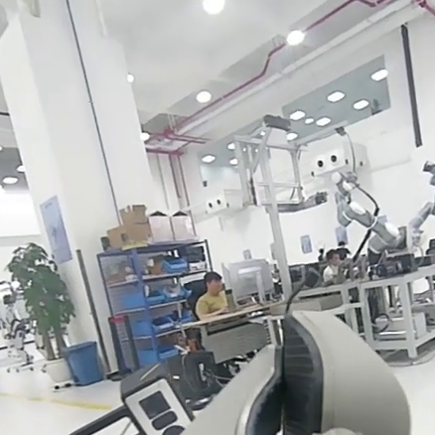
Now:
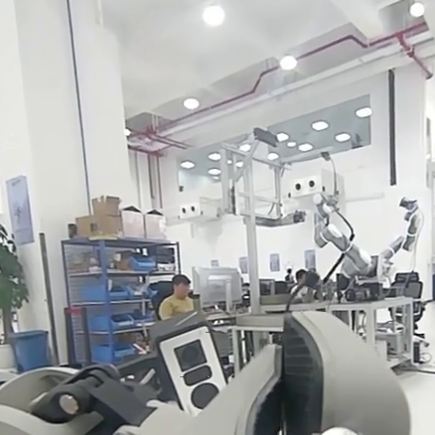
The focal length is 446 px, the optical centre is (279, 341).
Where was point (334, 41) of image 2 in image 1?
[340, 5]
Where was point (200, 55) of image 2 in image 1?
[205, 46]
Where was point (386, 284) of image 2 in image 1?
[419, 253]
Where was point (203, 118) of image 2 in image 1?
[217, 109]
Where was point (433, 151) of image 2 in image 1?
out of view
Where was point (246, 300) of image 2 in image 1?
[279, 288]
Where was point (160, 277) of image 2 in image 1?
[193, 277]
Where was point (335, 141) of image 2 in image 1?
[353, 110]
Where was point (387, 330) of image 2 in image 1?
[426, 300]
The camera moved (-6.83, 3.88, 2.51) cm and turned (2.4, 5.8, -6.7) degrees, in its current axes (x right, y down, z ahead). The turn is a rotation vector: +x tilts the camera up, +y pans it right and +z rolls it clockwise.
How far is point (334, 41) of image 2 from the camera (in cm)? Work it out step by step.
In image 1: (340, 5)
Lens distortion: small
Without the rotation = (340, 5) rotated by (-2.4, -5.8, 6.7) degrees = (329, 44)
Parallax in x = 329 - 334 = -5 px, too small to triangulate
Estimated depth ≈ 655.5 cm
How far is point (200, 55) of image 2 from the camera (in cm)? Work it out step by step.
In image 1: (205, 46)
Lens distortion: small
Without the rotation = (205, 46) rotated by (-2.4, -5.8, 6.7) degrees = (194, 58)
Parallax in x = 194 - 200 = -6 px, too small to triangulate
Estimated depth ≈ 661.9 cm
